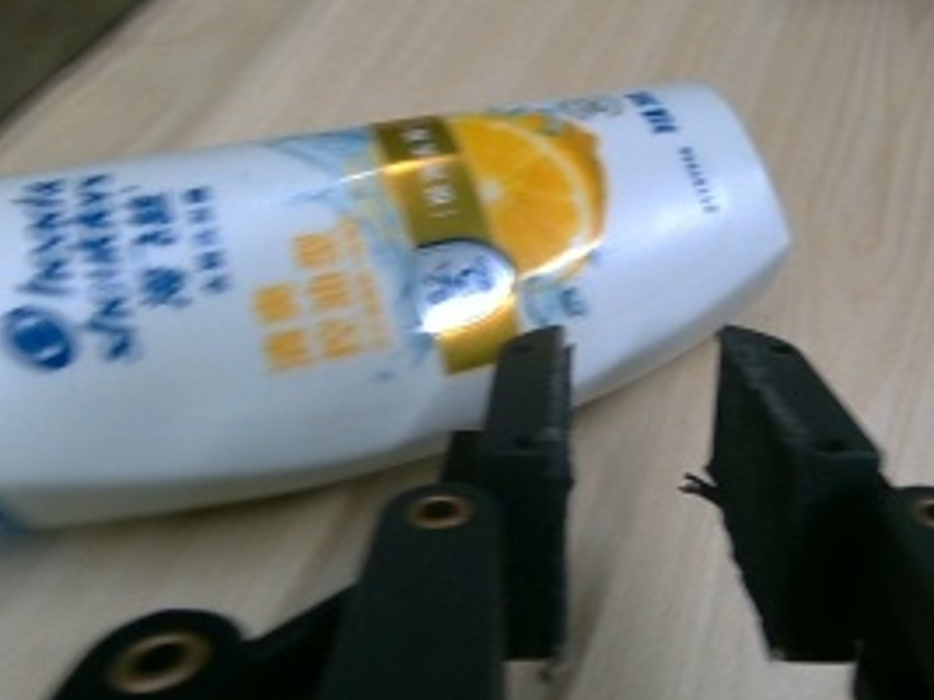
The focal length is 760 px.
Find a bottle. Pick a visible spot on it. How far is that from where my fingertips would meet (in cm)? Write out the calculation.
Where the fingertips would meet: at (642, 390), depth: about 11.4 cm
Bottle: at (173, 330), depth: about 10.8 cm
Ahead = object depth - fingertip depth = 10.8 - 11.4 = -0.6 cm
Right of the fingertips: about -6.7 cm
Down from the fingertips: about -0.9 cm
Distance = sqrt(ahead^2 + right^2 + down^2) = sqrt((-0.6)^2 + (-6.7)^2 + (-0.9)^2) = 6.8 cm
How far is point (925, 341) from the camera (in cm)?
17.4
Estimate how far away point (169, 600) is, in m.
0.120
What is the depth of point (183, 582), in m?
0.122
